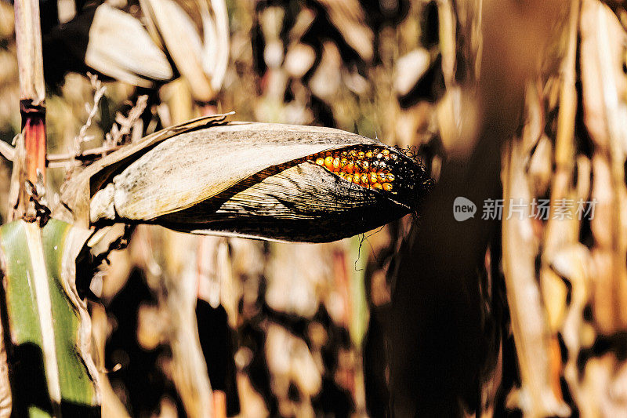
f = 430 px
Q1. Find which of the papery husk at (x=233, y=184) and the spot at pixel (x=556, y=357) lies farther from the camera.
A1. Probably the spot at pixel (x=556, y=357).

Q2. Find the distance between the spot at pixel (x=356, y=208) and the camera.
A2. Somewhere near 267mm.

Q3. distance from camera to the spot at pixel (x=559, y=281)?
A3. The depth is 356mm.

Q4. What's the as-the-crow-flies distance from the papery husk at (x=233, y=184) to the spot at pixel (x=559, y=281)?
A4. I get 282mm.

